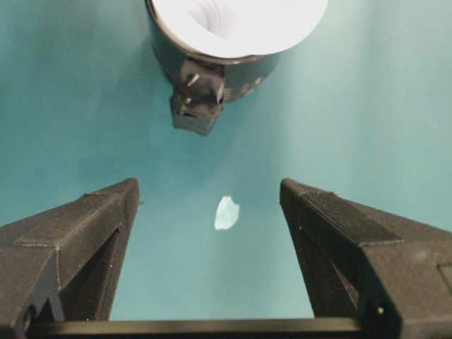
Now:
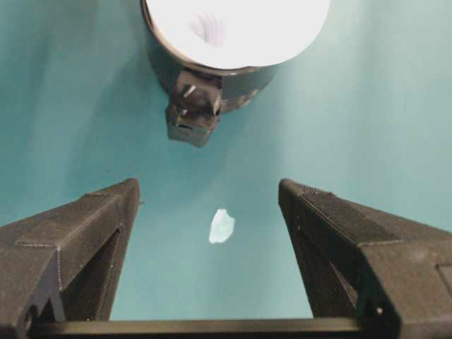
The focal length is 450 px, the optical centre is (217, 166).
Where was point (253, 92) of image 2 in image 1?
[257, 80]
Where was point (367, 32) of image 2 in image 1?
[370, 20]
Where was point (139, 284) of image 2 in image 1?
[145, 271]
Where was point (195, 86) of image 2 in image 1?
[198, 75]
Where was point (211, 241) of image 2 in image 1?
[217, 227]
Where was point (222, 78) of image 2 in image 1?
[225, 66]
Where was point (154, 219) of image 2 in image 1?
[159, 207]
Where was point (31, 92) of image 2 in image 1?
[37, 84]
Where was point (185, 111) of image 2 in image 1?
[189, 99]
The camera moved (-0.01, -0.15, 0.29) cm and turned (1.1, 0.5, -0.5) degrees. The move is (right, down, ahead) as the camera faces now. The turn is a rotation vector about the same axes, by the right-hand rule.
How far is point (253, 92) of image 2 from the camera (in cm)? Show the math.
Same point in image 1: (257, 80)
Lens distortion: small
With the camera's turn undone = (257, 80) rotated by (-1.1, -0.5, 0.5) degrees = (254, 89)
Parallax in y = 89 - 92 = -3 px, too small to triangulate
Depth ≈ 22.6 cm
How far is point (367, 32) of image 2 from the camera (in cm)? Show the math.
Same point in image 1: (370, 20)
Lens distortion: small
With the camera's turn undone = (370, 20) rotated by (-1.1, -0.5, 0.5) degrees = (366, 31)
Parallax in x = 366 - 367 = -1 px, too small to triangulate
Depth ≈ 26.5 cm
